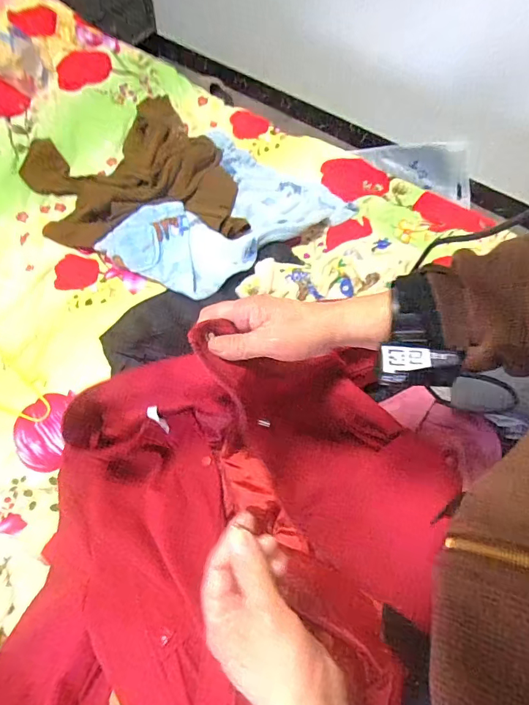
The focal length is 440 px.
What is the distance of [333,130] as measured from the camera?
1961 millimetres

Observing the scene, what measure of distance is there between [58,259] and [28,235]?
0.277 ft

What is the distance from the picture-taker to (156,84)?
1146mm

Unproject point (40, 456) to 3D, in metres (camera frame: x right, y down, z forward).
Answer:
(-0.386, 0.179, 0.754)

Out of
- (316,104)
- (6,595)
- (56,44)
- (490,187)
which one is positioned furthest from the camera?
(316,104)

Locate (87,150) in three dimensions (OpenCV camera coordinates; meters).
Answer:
(-0.447, -0.510, 1.106)

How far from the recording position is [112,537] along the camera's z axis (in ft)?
1.925

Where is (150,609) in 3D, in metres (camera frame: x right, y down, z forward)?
(-0.136, 0.306, 0.523)

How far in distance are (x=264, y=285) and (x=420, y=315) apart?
527 mm

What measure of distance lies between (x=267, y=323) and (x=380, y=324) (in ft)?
0.326

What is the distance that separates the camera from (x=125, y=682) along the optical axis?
49.4cm

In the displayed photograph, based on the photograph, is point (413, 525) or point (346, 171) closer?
point (413, 525)

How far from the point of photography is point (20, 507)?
71.6cm

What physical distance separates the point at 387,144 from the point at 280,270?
47.72 inches

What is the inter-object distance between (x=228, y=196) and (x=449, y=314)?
730 mm

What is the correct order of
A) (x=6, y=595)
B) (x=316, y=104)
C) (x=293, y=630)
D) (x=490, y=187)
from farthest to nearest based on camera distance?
(x=316, y=104)
(x=490, y=187)
(x=6, y=595)
(x=293, y=630)

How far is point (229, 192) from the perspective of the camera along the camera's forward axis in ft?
3.219

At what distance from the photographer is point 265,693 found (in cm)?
27.0

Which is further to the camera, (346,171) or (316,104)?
(316,104)

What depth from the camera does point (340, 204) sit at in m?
1.008

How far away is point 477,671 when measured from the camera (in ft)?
0.652

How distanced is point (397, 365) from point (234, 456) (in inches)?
13.47

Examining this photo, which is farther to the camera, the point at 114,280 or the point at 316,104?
the point at 316,104
